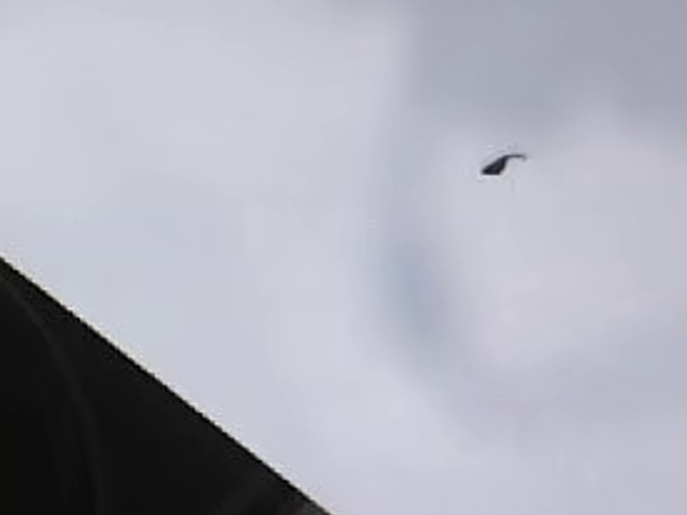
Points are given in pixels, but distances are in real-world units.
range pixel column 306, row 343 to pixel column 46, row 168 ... 77 millimeters
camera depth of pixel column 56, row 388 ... 536 millimeters
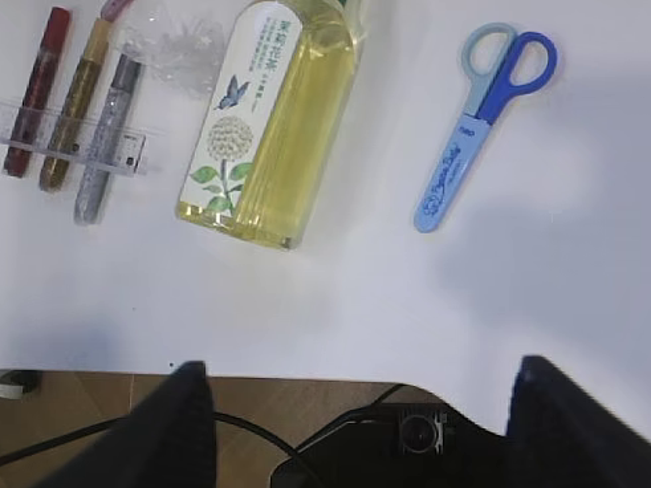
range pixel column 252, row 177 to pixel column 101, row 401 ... 1265 millimeters
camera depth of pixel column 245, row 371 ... 400 millimeters
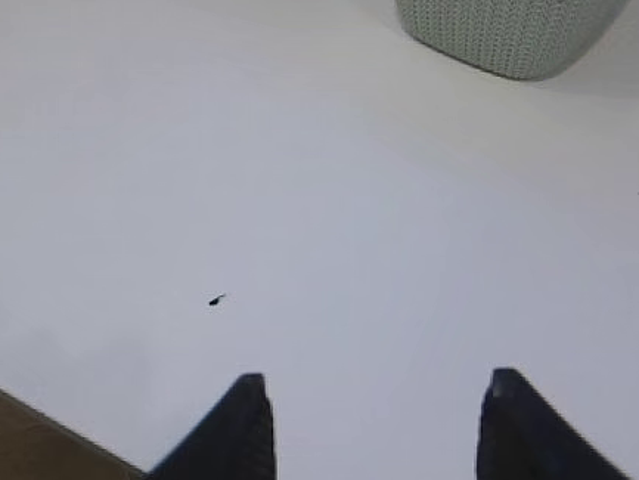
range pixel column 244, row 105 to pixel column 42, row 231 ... 148 millimeters
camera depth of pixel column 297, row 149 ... 462 millimeters
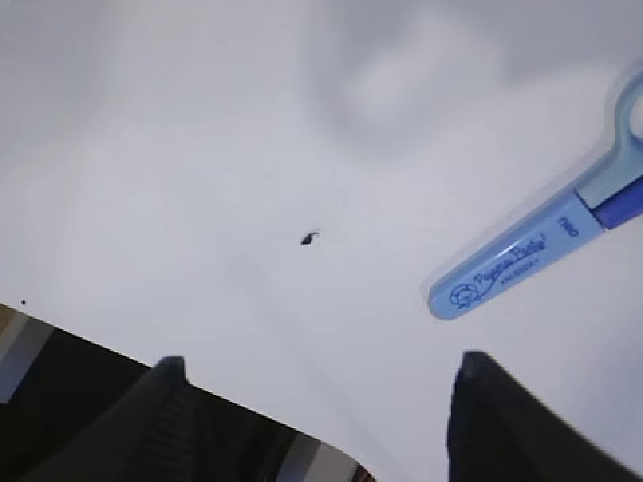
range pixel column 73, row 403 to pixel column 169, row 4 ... 414 millimeters
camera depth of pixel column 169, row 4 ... 235 millimeters
